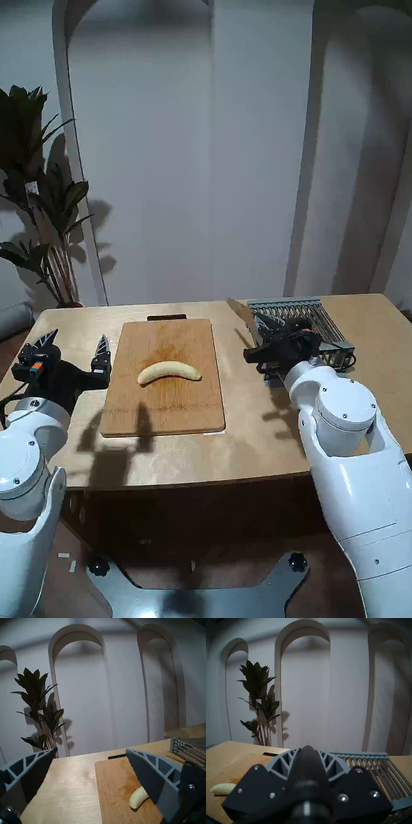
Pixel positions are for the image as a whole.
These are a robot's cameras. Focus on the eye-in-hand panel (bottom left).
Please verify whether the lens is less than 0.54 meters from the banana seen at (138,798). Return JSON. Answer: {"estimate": true}
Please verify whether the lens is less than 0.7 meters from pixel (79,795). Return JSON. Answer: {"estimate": true}
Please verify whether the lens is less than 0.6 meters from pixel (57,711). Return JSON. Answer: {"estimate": false}
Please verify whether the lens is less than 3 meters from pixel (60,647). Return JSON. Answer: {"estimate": true}
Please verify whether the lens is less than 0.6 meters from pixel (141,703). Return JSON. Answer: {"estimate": false}
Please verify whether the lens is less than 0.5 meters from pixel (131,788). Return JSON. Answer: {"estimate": true}
